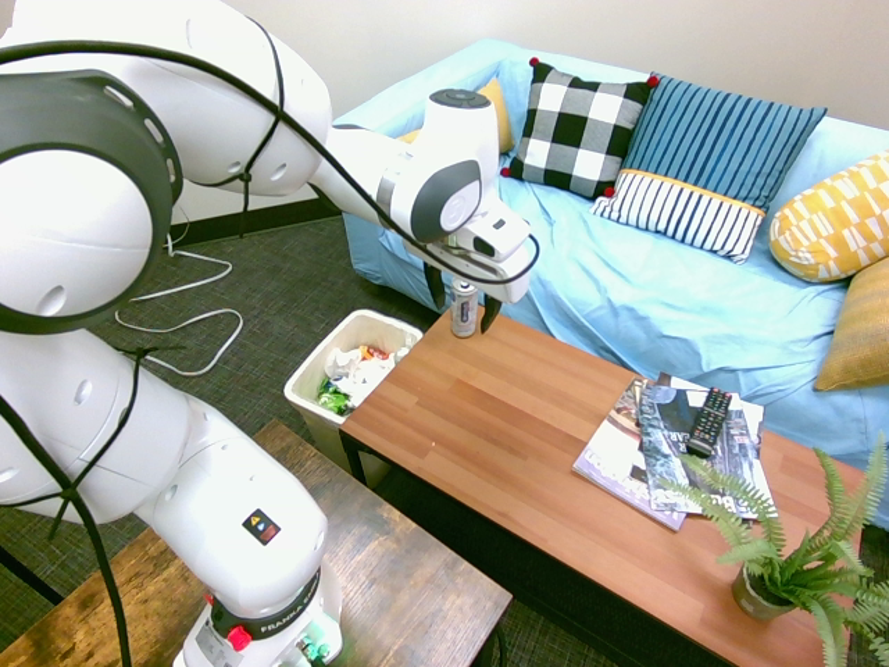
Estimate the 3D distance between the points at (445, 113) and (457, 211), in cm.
10.4
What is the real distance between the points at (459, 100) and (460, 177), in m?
0.09
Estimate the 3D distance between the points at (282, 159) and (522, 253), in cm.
39.7
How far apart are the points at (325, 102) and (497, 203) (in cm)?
36.6
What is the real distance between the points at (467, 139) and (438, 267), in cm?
25.0
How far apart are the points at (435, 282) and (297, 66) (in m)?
0.49
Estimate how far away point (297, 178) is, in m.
0.39
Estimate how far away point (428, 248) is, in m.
0.78
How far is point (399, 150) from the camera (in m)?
0.59
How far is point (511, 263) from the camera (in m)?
0.69
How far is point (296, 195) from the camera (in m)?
0.41
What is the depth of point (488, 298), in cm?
77.8
